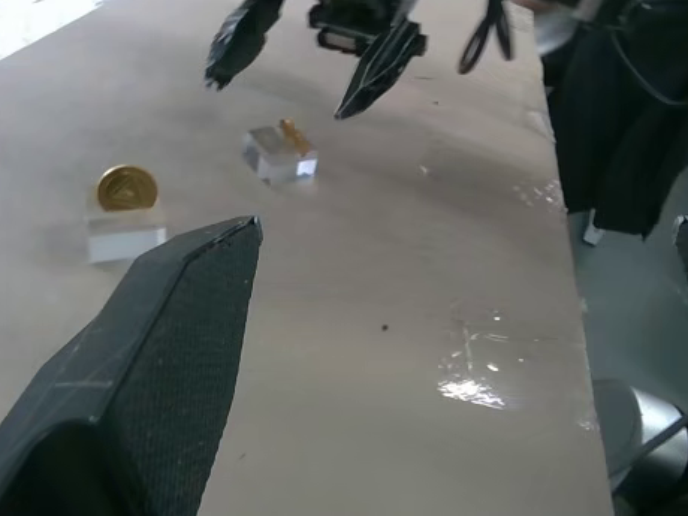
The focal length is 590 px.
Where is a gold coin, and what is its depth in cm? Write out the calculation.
Pixel: (126, 186)
Endpoints: (127, 166), (127, 210)
Apparent span = 210 - 166 = 44 px
Real span ≈ 1.8 cm
Distance = focal length · real span / apparent span = 590 · 1.8 / 44 = 24.1 cm
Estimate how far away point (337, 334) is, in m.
0.240
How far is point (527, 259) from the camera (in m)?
0.318
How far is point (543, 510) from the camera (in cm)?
20.2
